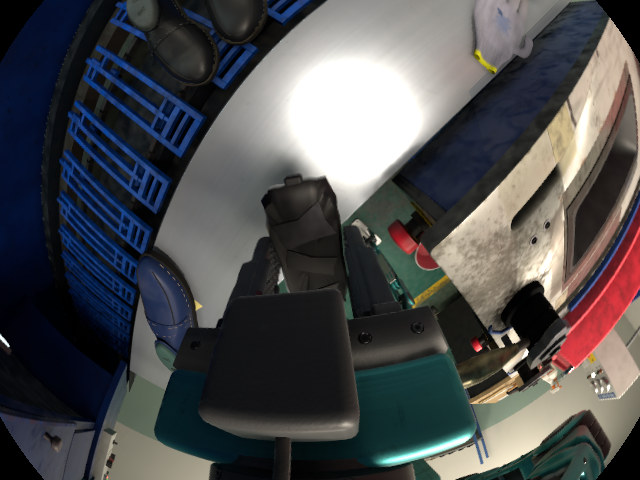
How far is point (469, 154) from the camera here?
0.525 feet

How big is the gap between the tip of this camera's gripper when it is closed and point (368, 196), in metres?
0.112

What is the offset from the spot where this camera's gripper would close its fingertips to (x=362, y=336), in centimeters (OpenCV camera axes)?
(2.1, 2.5, -9.4)

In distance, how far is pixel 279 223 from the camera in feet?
0.447

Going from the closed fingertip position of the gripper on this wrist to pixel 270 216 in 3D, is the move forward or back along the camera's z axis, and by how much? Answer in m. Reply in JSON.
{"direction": "back", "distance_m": 0.026}

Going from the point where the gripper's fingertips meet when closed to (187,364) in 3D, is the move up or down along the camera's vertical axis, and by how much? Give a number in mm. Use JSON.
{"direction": "down", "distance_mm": 38}

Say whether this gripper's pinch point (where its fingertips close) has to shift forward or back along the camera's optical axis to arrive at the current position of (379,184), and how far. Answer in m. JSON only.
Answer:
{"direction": "forward", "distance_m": 0.070}

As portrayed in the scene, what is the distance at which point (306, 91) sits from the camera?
0.579ft

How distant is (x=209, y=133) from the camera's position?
7.53 inches

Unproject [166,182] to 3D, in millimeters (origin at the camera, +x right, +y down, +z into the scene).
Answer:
(-291, -109, 338)

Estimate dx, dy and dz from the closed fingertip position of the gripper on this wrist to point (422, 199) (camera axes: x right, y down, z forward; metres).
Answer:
(0.101, -0.042, 0.027)

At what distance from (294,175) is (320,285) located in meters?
0.084

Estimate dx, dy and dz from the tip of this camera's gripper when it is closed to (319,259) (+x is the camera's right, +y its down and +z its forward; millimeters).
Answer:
(7, 8, -8)

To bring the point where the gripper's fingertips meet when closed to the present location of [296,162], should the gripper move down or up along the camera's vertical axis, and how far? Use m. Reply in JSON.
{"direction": "up", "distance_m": 0.084}

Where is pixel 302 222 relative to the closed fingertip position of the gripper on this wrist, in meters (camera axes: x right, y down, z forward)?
(-0.004, -0.016, -0.023)

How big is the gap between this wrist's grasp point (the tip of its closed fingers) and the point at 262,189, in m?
0.107

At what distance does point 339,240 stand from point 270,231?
0.147 feet

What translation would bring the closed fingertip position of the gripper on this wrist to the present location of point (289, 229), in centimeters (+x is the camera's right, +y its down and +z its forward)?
(-1.2, -1.2, -2.1)

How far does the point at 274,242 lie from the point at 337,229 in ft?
0.136

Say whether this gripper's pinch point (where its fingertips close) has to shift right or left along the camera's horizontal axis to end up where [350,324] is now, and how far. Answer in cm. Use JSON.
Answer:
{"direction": "right", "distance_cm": 1.7}
